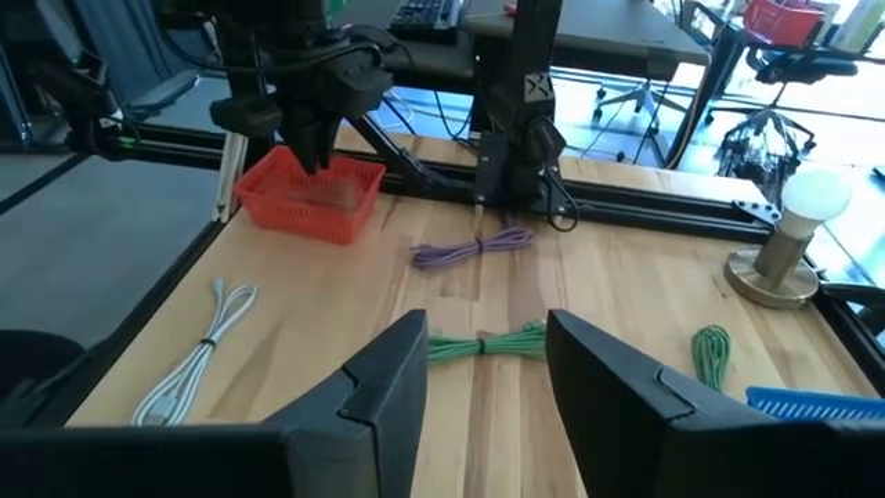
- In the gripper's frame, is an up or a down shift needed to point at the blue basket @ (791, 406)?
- You'd move down.
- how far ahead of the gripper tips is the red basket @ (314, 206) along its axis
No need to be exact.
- Estimated 16 in.
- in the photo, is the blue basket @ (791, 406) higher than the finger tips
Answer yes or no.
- No.
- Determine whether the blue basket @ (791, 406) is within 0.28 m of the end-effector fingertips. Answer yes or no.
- no
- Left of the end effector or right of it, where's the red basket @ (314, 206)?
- That's left.
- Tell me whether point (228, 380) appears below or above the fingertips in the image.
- Point (228, 380) appears below the fingertips in the image.
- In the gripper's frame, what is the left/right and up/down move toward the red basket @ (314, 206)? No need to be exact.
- It's 7 in to the left and 3 in down in the gripper's frame.
